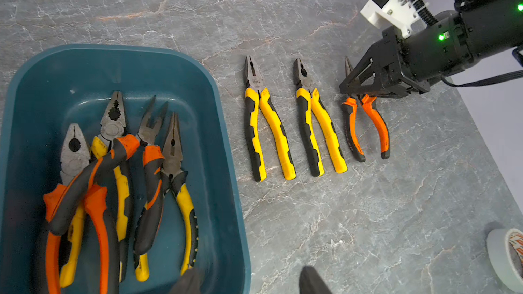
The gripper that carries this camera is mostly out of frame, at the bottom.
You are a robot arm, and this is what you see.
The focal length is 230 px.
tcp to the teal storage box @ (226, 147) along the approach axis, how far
12.9 centimeters
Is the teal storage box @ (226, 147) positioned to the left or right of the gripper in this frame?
left
